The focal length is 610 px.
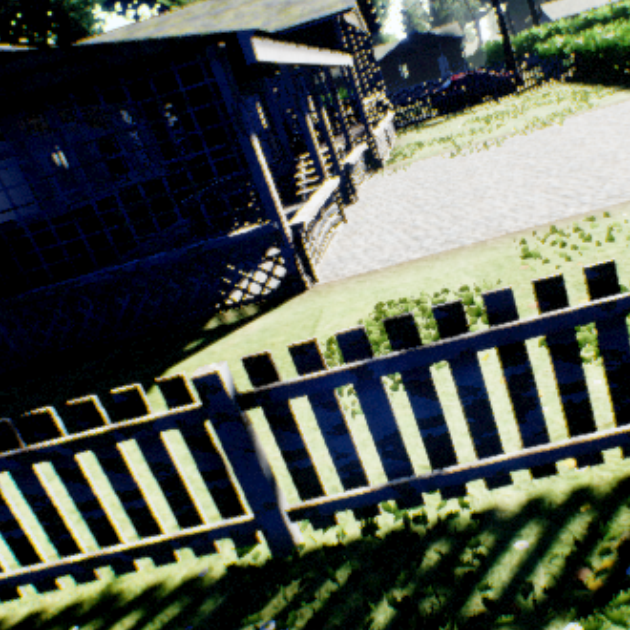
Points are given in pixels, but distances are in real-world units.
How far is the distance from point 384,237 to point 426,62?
7136 centimetres

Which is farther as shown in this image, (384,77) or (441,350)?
(384,77)

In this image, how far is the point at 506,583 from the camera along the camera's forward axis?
304 cm

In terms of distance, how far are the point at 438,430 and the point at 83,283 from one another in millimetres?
7348

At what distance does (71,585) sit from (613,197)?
25.7 feet

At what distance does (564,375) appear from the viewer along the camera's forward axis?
324 centimetres

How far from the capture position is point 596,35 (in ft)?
75.3

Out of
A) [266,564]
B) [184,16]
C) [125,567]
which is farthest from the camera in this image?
[184,16]

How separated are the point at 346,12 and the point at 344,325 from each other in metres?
12.2

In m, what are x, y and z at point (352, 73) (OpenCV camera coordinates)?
(1.17, -6.91, 17.18)

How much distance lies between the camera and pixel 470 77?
97.6 ft

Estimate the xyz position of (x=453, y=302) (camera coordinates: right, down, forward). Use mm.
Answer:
(758, -71, 3191)

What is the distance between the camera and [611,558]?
2.90m

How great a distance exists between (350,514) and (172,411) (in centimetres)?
131

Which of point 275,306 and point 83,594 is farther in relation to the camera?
point 275,306

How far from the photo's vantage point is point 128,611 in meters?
4.03

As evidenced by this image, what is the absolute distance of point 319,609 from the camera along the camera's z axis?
134 inches

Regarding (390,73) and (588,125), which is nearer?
(588,125)

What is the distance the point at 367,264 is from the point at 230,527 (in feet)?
19.4

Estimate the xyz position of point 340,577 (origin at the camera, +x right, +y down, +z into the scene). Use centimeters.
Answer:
(18, 148, 356)

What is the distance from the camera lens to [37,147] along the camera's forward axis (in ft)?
32.5

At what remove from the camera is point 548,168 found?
11.3 m

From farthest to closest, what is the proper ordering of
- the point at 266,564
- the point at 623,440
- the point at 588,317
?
the point at 266,564
the point at 623,440
the point at 588,317
